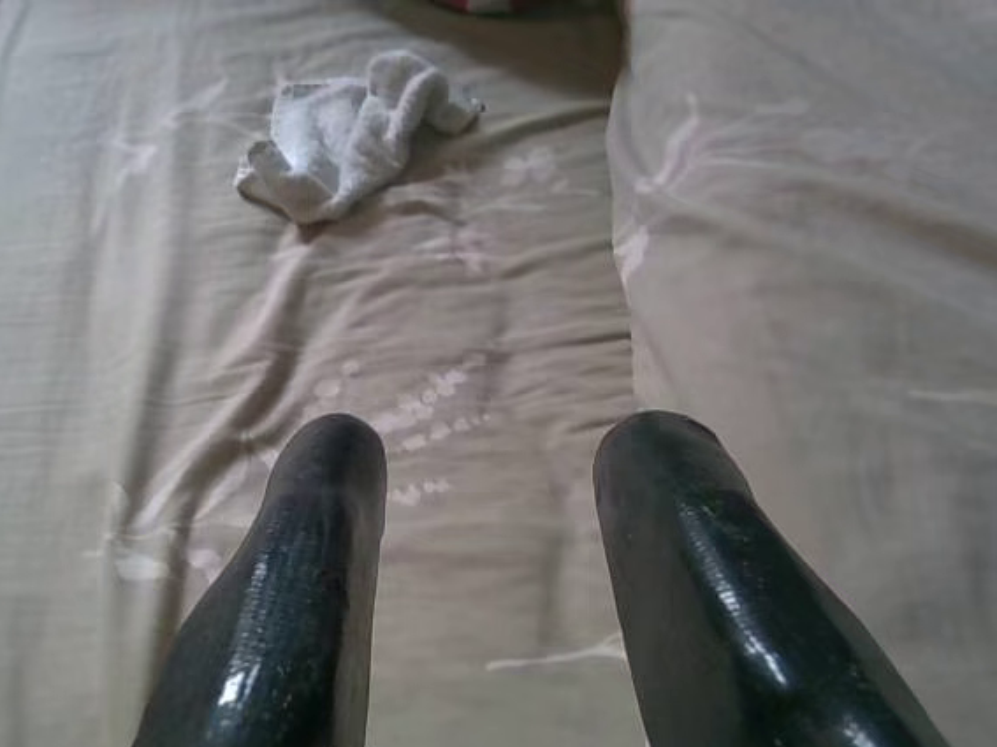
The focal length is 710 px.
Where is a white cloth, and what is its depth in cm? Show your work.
Location: (338, 145)
Endpoints: (248, 197), (433, 66)
Apparent size = √((433 - 248)² + (197 - 66)²) = 227 px
Actual size ≈ 18.0 cm
Depth = focal length · actual size / apparent size = 710 · 18.0 / 227 = 56.3 cm
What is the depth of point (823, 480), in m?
0.26
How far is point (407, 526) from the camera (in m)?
0.40
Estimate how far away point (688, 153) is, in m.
0.40
